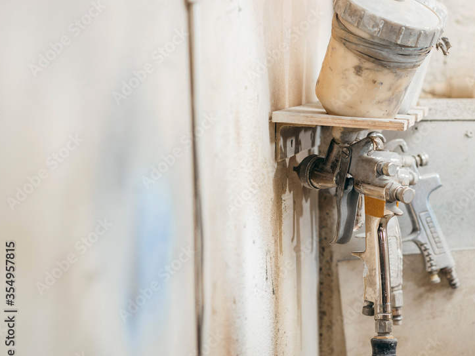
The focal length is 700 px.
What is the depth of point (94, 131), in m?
0.509
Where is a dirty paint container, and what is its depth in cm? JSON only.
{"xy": [376, 48], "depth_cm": 58.0}
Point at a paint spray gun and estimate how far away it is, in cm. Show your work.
Position in the image: (426, 219)
Edges: (404, 140), (454, 288)
Span in the image = √((454 - 404)² + (288 - 140)²) = 156 px
True span ≈ 18.7 cm
Distance from the camera = focal length · true span / span in the image = 700 · 18.7 / 156 = 83.9 cm
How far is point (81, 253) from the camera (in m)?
0.510
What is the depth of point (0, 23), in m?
0.494
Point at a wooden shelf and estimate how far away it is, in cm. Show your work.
Position in the image: (332, 120)
Edges: (271, 115), (420, 119)
Span in the image = √((420 - 271)² + (119 - 115)²) = 149 px
True span ≈ 13.0 cm
Distance from the camera = focal length · true span / span in the image = 700 · 13.0 / 149 = 61.1 cm
